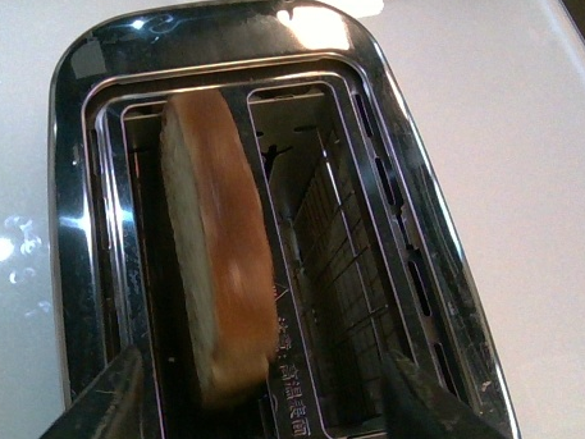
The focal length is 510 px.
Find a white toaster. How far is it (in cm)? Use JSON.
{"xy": [72, 195], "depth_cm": 19.8}
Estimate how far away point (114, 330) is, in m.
0.18
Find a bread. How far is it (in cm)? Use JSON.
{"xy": [218, 247], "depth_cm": 15.6}
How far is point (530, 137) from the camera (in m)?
0.45
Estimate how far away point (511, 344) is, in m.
0.38
